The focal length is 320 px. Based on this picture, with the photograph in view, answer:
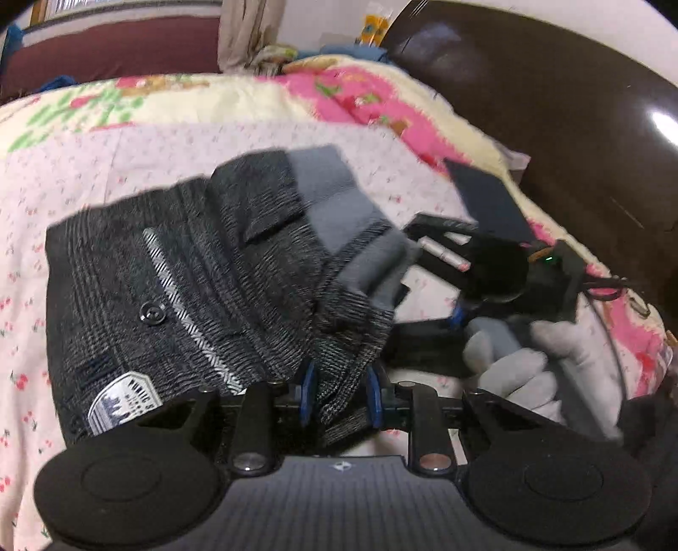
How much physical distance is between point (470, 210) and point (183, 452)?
0.575m

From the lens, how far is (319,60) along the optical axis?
1.008m

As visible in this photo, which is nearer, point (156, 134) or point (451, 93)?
point (156, 134)

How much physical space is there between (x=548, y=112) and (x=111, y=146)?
1.070m

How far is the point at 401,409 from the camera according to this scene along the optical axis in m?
0.099

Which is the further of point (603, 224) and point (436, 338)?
point (603, 224)

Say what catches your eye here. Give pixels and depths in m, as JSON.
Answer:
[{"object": "dark wooden headboard", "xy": [572, 127], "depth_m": 0.628}, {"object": "floral bed sheet", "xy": [85, 170], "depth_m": 0.303}]

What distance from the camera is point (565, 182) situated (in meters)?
0.686

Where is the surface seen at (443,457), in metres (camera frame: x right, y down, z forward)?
(0.023, 0.035, 0.063)

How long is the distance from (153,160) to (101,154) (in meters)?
0.101

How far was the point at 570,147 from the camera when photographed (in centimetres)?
64.9

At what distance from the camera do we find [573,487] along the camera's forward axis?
0.043 m

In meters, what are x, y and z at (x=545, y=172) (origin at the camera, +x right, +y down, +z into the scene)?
(0.582, -0.362, 0.729)

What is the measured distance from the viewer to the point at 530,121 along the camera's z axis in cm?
72.8

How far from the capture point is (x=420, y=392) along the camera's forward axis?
100mm

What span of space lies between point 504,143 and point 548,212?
0.258 m

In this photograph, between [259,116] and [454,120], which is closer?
[259,116]

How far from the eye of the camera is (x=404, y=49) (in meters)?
1.059
